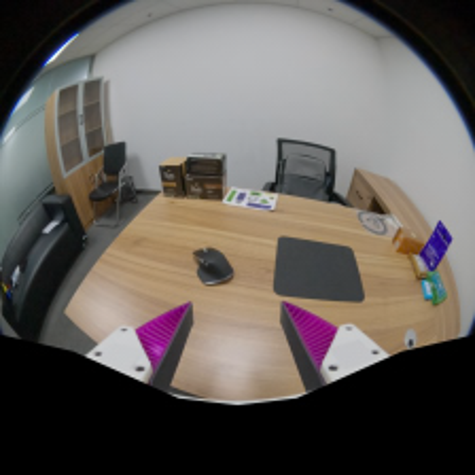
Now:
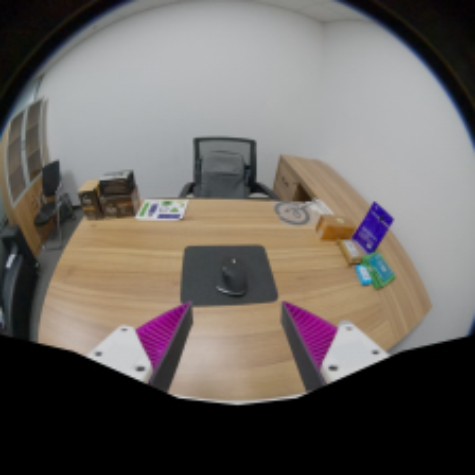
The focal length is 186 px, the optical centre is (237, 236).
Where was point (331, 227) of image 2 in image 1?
[406, 241]
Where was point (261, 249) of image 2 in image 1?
[350, 250]
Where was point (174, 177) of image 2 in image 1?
[248, 176]
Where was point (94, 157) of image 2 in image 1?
[165, 145]
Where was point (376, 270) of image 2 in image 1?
[435, 287]
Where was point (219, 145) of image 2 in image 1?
[301, 148]
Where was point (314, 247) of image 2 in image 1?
[391, 257]
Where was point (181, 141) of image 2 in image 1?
[258, 141]
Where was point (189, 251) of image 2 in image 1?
[283, 241]
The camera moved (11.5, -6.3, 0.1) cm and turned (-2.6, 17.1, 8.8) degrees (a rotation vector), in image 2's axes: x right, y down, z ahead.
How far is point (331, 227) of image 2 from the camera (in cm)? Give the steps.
Match in image 1: (406, 241)
Lens distortion: too large to triangulate
Depth by eye ≈ 63.0 cm
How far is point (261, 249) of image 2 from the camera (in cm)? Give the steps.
Match in image 1: (350, 250)
Lens distortion: too large to triangulate
Depth by eye ≈ 59.6 cm
